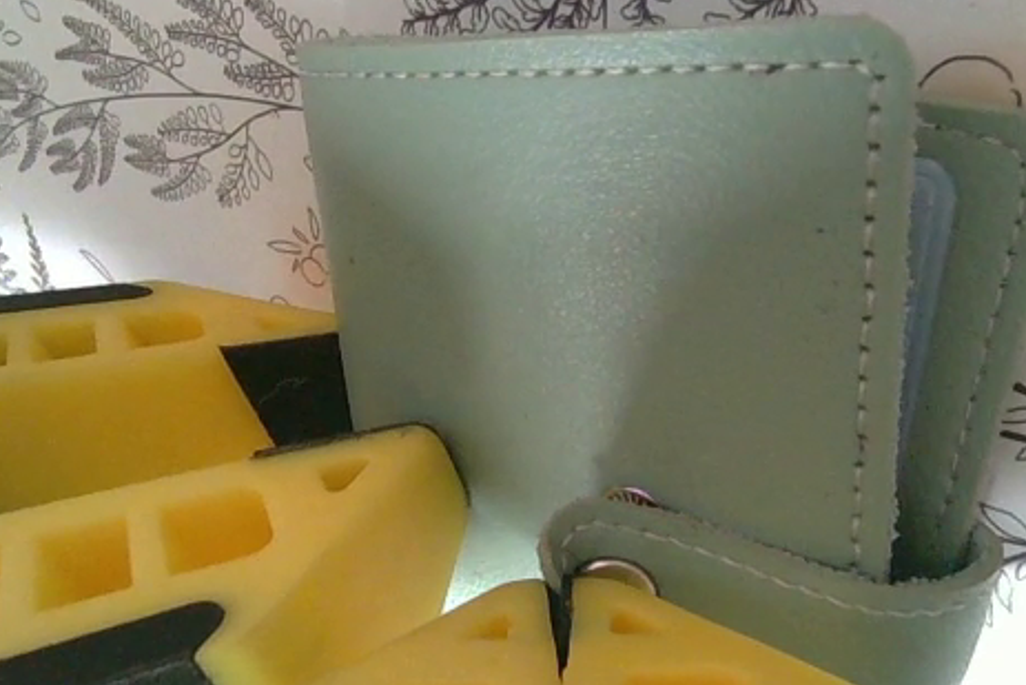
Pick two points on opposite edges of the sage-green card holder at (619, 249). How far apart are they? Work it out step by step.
Actual size ≈ 7.5 cm
Opposite edges: (336, 284), (1001, 388)
Size in the image = sqrt((1001 - 336)^2 + (388 - 284)^2) = 673 px
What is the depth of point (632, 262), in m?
0.079
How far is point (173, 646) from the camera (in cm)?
7.1
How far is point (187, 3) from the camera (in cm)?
13.0
